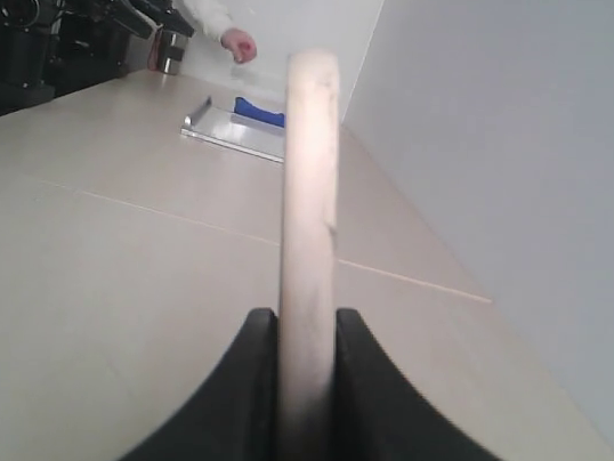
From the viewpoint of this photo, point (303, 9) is 1.85 metres away.
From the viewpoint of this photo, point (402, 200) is 1.09 metres away.
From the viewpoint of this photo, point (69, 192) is 0.63 metres away.
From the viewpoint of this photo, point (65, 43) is 1.44 metres away.
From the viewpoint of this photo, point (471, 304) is 0.69 metres away.
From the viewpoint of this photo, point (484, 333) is 0.62 metres away.
